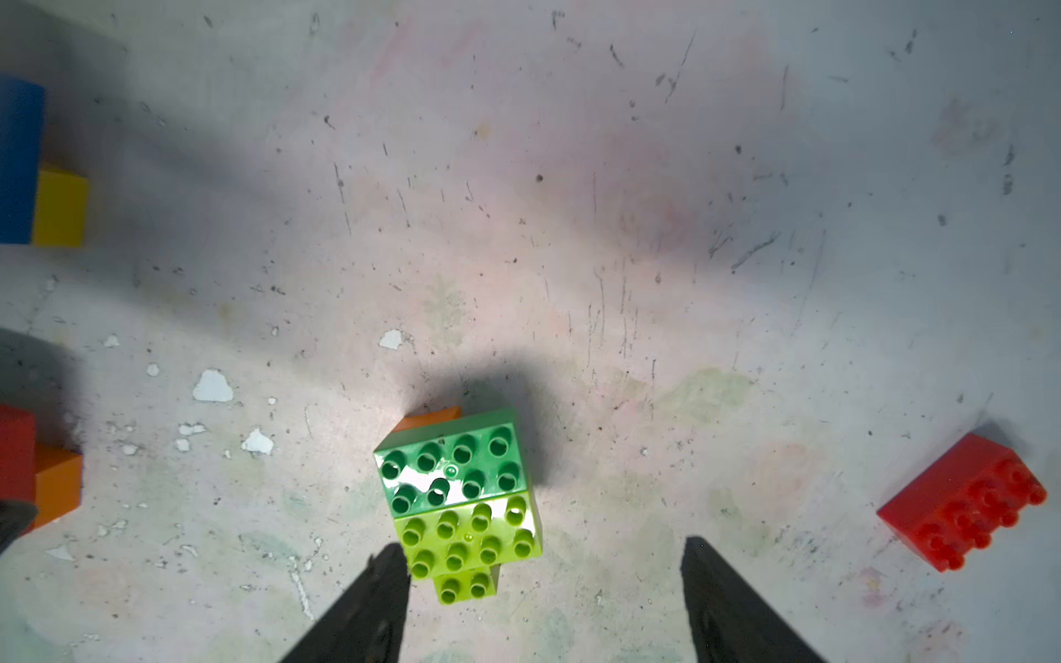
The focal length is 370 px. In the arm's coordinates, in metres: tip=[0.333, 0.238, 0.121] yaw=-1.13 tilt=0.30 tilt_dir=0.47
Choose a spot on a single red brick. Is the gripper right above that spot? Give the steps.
Single red brick: at (964, 505)
Spot straight below the gripper: (539, 405)
Offset right in the image: about 0.221 m
Offset up in the image: about -0.045 m
Image right, in the arm's axes = (cos(yaw), sin(yaw)) = (cos(-1.13), sin(-1.13)) = (0.427, -0.904)
Image up, in the arm's axes = (-sin(yaw), cos(yaw)) = (0.904, 0.427)
Move = offset right * image right + offset up * image up = 0.221 * (0.427, -0.904) + (-0.045) * (0.904, 0.427) = (0.054, -0.219) m
Goal = tip + move = (0.333, 0.238) + (0.054, -0.219) = (0.387, 0.019) m
Length of the move = sqrt(0.054^2 + (-0.219)^2) = 0.226 m
Lined up (within 0.02 m)? 0.226 >= 0.02, so no
